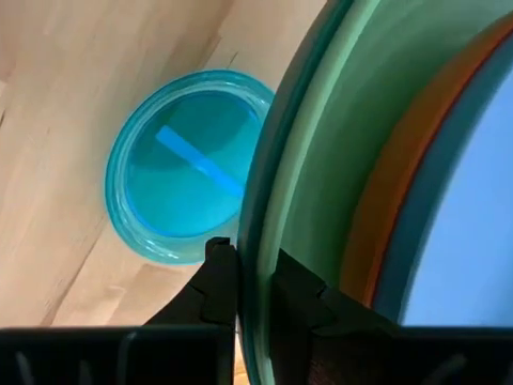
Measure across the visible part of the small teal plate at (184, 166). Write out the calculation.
Physical size ~ 15.3 cm
Edges: (155, 261), (205, 71)
Size in the image = sqrt((205 - 155)**2 + (261 - 71)**2) = 196 px
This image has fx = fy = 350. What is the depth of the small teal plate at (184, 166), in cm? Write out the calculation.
Depth = focal length * physical size / size in the image = 350 * 15.3 / 196 = 27.3 cm
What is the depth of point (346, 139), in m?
0.120
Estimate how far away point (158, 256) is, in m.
0.285
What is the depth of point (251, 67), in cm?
25.5
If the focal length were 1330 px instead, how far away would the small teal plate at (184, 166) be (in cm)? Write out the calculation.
Depth = focal length * physical size / size in the image = 1330 * 15.3 / 196 = 103.8 cm
